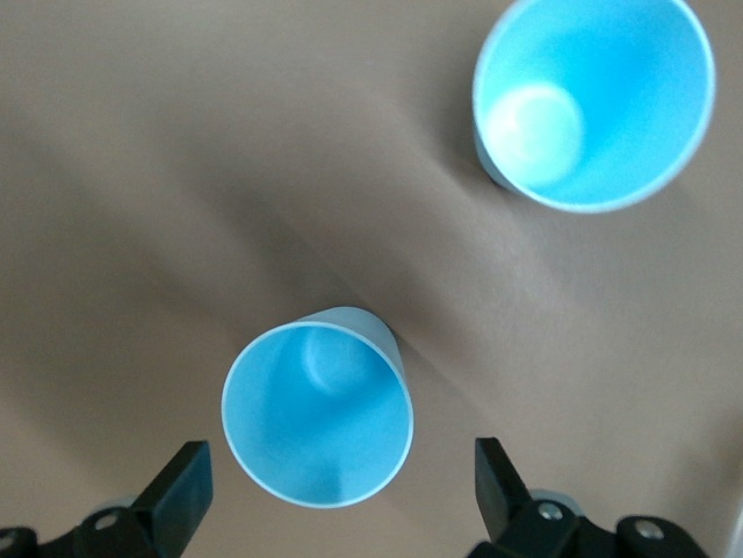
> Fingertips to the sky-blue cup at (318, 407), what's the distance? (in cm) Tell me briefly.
Around 8.1 cm to the sky-blue cup at (318, 407).
